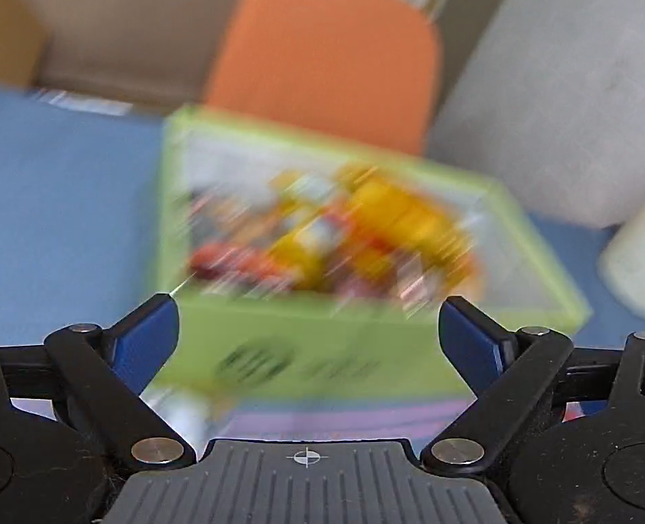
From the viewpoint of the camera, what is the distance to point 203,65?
2.592ft

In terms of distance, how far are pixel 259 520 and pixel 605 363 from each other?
73mm

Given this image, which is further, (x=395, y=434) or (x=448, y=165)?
(x=448, y=165)

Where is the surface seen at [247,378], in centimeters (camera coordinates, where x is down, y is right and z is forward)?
(6.3, -4.0, 26.8)

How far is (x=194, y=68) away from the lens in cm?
79.0

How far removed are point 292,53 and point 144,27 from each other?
0.812 feet

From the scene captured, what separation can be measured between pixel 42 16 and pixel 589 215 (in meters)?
0.97

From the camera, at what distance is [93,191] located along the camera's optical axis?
1.169 feet

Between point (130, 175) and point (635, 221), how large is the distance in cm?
61.0

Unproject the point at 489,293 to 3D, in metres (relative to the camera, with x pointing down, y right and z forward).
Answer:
(0.029, 0.140, 0.415)

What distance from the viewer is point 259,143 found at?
34.9cm

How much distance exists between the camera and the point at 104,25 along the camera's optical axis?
0.68 m

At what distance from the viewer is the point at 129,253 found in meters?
0.33

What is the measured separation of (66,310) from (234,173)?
154 millimetres

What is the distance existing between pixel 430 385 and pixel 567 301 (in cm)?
12.0

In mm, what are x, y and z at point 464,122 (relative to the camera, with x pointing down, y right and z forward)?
(-324, 340, 1148)

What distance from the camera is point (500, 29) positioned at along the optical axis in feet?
3.43

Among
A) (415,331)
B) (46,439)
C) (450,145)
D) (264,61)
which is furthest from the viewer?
(450,145)

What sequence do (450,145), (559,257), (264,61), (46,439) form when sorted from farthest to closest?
(450,145)
(264,61)
(559,257)
(46,439)

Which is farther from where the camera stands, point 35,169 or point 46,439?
point 35,169

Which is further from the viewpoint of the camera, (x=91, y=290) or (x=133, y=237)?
(x=133, y=237)

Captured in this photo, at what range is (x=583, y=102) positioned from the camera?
32.56 inches

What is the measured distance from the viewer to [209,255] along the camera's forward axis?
290 mm
